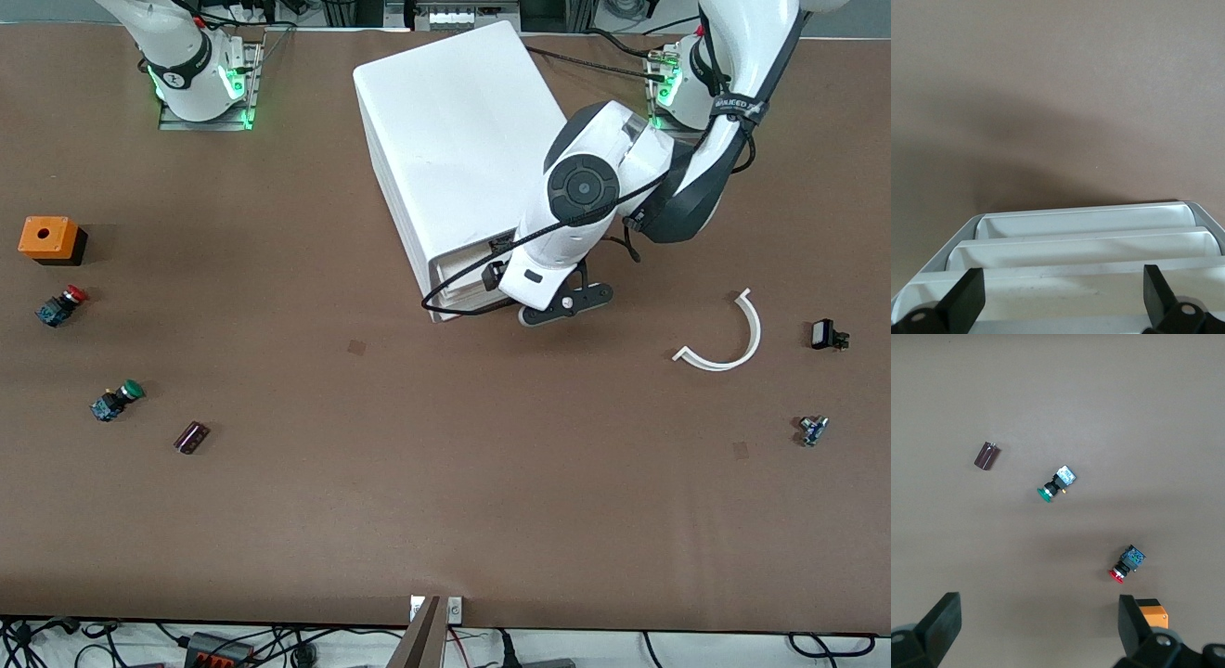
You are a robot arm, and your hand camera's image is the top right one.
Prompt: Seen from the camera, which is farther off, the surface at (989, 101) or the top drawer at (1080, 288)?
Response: the surface at (989, 101)

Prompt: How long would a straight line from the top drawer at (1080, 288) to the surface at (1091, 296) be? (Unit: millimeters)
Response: 11 mm

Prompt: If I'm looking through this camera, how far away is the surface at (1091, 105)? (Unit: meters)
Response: 0.308 m

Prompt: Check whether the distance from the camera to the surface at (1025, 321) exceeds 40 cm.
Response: no

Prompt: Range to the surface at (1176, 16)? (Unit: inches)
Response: 10.7 in

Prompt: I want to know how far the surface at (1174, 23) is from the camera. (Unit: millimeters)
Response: 274 mm

